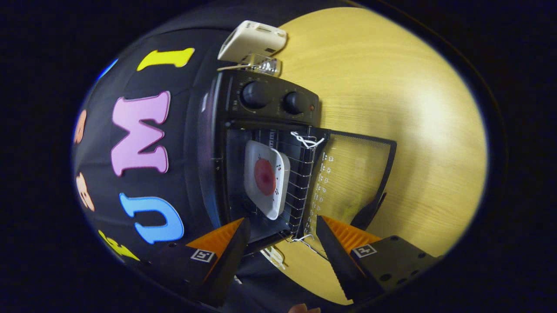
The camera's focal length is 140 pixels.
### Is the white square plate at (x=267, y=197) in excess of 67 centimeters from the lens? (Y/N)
N

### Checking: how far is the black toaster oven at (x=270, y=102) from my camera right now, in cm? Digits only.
16.7

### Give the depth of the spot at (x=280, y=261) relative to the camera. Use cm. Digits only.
43.7

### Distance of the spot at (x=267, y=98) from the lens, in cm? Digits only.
15.0

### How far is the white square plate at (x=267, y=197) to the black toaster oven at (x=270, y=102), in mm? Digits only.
203

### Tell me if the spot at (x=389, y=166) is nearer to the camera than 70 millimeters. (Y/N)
N

